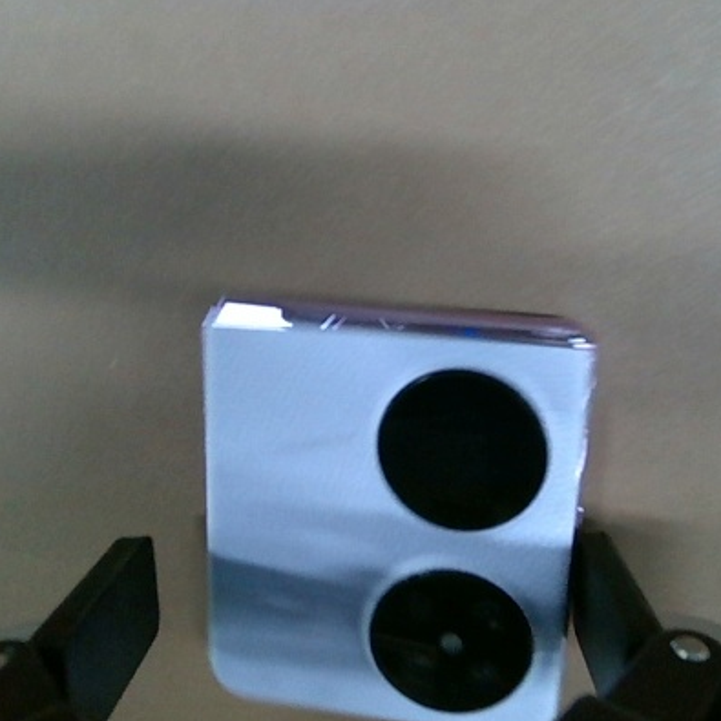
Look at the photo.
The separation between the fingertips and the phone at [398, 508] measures 0.03 m.
